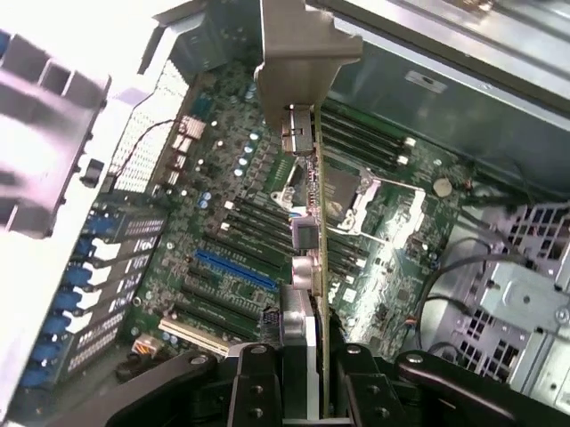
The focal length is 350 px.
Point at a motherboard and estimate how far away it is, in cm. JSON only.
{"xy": [390, 187], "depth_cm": 36.9}
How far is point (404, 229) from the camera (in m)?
0.323
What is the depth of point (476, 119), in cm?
27.4
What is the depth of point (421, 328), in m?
0.382
